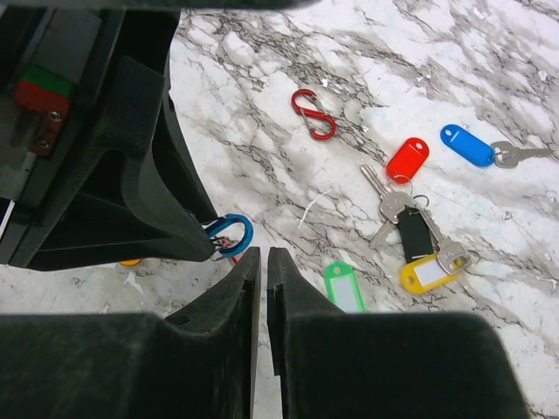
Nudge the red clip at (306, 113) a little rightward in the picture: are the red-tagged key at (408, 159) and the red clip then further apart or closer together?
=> closer together
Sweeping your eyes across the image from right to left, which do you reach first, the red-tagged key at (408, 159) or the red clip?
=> the red-tagged key
